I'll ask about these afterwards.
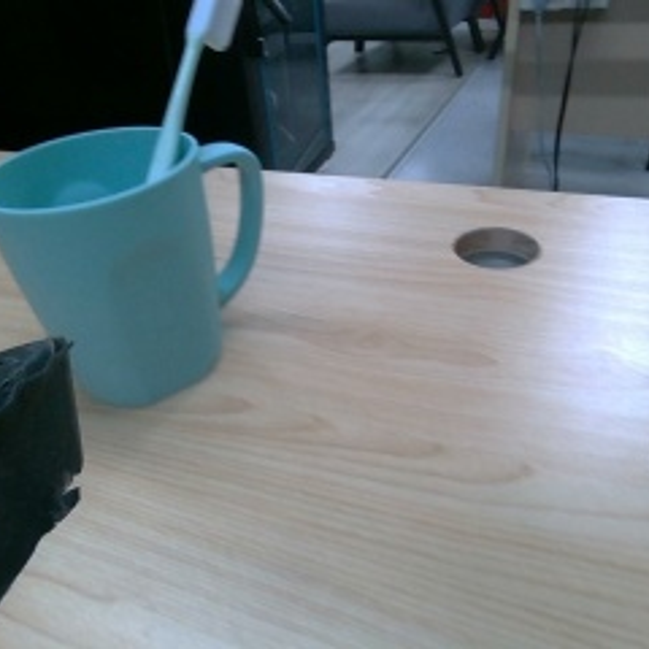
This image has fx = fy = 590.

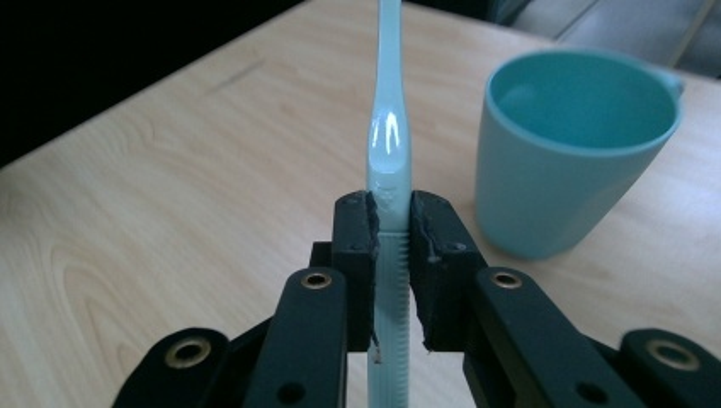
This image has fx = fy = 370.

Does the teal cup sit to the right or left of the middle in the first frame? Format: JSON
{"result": "left"}

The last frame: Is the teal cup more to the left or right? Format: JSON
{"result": "right"}

